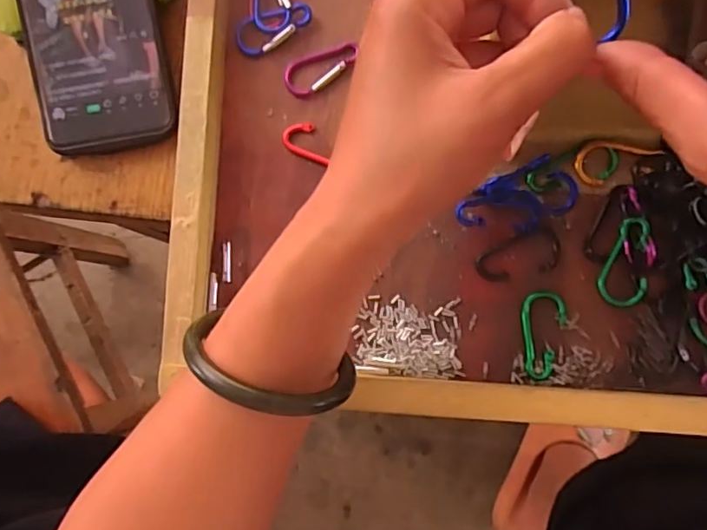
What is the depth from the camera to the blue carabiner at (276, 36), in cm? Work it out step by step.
Edge pixels: (235, 41), (311, 20)
Physical size across the view ≈ 4.5 cm
Size in pixels = √((311 - 235)² + (41 - 20)²) = 79 px
Focal length ≈ 580 px
Distance from the camera = focal length · physical size / size in pixels = 580 · 4.5 / 79 = 33.0 cm
